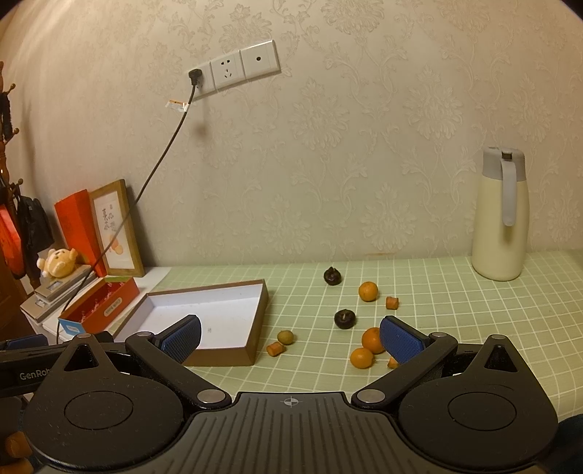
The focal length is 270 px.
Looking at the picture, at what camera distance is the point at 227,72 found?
55.6 cm

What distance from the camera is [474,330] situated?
37.7cm

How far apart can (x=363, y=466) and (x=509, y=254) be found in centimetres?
58.2

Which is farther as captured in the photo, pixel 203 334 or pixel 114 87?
pixel 114 87

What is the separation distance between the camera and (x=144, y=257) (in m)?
0.94

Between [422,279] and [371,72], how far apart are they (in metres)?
0.47

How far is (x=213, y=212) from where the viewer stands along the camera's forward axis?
758 millimetres

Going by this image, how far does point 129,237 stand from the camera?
821 millimetres

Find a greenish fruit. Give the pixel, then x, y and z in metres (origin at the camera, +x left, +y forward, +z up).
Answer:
(285,337), at (0.011, 0.452, -0.146)

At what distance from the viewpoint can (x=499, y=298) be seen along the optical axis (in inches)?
16.46

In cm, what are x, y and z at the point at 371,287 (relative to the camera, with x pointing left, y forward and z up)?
(-15.4, 51.1, -6.9)

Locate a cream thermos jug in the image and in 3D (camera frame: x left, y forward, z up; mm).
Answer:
(499, 219), at (-403, 413, 62)

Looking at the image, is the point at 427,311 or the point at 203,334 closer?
the point at 427,311

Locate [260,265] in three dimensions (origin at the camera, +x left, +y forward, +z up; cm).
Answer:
(8.6, 75.2, -3.8)

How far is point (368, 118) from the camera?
21.07 inches

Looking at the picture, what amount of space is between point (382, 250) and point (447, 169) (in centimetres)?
26.2

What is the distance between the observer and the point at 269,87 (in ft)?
1.83

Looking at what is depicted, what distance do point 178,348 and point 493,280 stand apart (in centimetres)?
60.9
